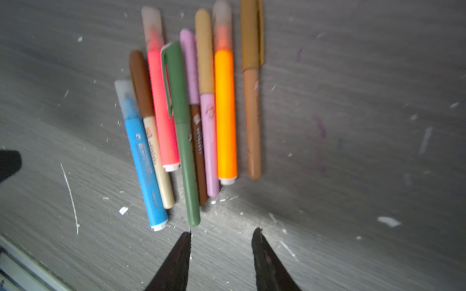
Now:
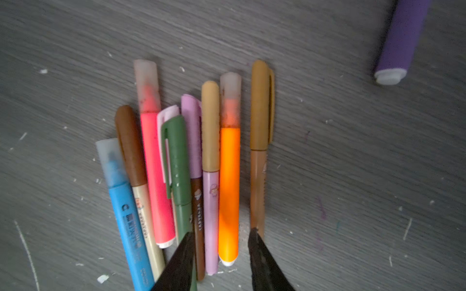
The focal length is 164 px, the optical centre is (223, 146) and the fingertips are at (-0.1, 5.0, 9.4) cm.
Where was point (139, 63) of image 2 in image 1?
[145, 11]
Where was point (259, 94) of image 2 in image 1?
[247, 17]
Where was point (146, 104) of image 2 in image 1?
[151, 44]
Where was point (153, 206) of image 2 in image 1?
[160, 133]
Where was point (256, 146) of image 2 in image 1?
[246, 65]
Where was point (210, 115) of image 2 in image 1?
[203, 41]
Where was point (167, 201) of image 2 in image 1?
[172, 128]
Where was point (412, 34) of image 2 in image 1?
out of view
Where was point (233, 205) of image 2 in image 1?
[229, 124]
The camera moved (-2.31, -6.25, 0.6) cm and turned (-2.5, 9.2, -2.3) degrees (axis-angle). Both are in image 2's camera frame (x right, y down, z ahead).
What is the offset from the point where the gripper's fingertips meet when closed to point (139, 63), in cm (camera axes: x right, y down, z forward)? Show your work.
Same point in image 1: (145, 11)
Lens distortion: small
Corrected for the turn = (145, 11) rotated by (2.5, -9.2, 2.3) degrees = (112, -20)
Shift in y = -20 - 63 = -83 px
Pixels from centre = -20 - 146 = -166 px
Depth = (focal length × move down - pixels from centre × move ahead) / shift = (164 × (-6.25) - (-166) × 0.6) / (-83) = (-1025 - (-99.6)) / (-83) = -925.4 / (-83) = 11.1 cm
Right of the camera ≈ -5.7 cm
Down from the camera ≈ -5.3 cm
Offset = (right, down, depth) - fingertips = (-5.7, -5.3, 11.1) - (-0.1, 5.0, 9.4) = (-5.6, -10.3, 1.7) cm
Would the fingertips close on that exact spot? no
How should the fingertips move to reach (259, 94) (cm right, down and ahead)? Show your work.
Same point in image 1: (247, 17)
Lens distortion: small
Corrected for the turn = (247, 17) rotated by (2.5, -9.2, 2.3) degrees = (226, 7)
Shift in y = 7 - 94 = -87 px
Pixels from centre = 7 - 146 = -139 px
Depth = (focal length × move down - pixels from centre × move ahead) / shift = (164 × (-6.25) - (-139) × 0.6) / (-87) = (-1025 - (-83.4)) / (-87) = -941.6 / (-87) = 10.8 cm
Right of the camera ≈ 2.4 cm
Down from the camera ≈ -3.2 cm
Offset = (right, down, depth) - fingertips = (2.4, -3.2, 10.8) - (-0.1, 5.0, 9.4) = (2.5, -8.2, 1.4) cm
Would the fingertips close on that exact spot? no
